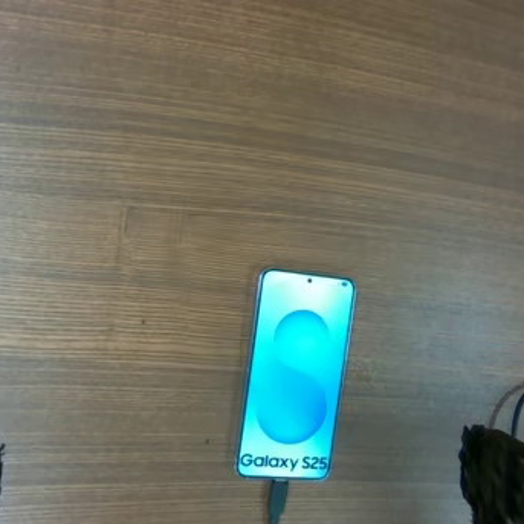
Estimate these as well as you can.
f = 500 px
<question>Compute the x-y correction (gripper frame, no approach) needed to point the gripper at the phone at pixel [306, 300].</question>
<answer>1.8 in to the right / 3.7 in down</answer>
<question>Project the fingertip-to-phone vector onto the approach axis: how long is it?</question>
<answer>roughly 9.1 in</answer>
